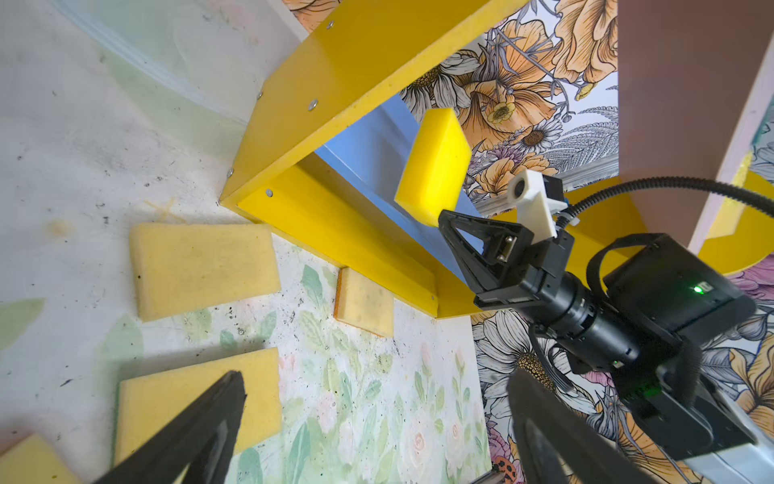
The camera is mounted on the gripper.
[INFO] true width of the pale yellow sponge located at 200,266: 7 centimeters
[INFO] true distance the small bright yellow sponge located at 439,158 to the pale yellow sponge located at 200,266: 22 centimeters
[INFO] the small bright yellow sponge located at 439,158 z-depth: 23 centimeters
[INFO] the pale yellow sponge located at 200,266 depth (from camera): 23 centimeters
